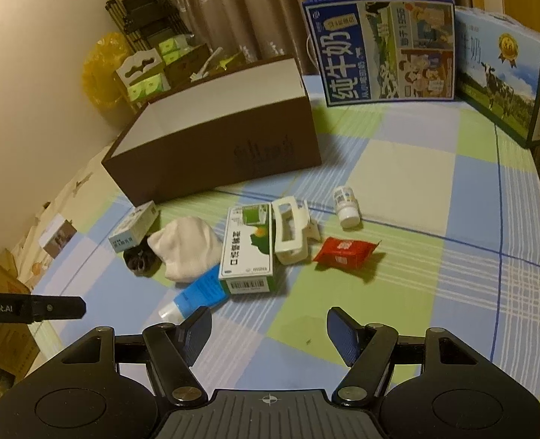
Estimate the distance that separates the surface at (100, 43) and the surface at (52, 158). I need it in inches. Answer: 30.4
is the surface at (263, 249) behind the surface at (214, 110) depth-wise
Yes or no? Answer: No
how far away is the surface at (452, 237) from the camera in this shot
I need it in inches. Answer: 10.9
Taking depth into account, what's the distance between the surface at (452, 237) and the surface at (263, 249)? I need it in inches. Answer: 8.6
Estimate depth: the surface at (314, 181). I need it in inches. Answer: 15.6
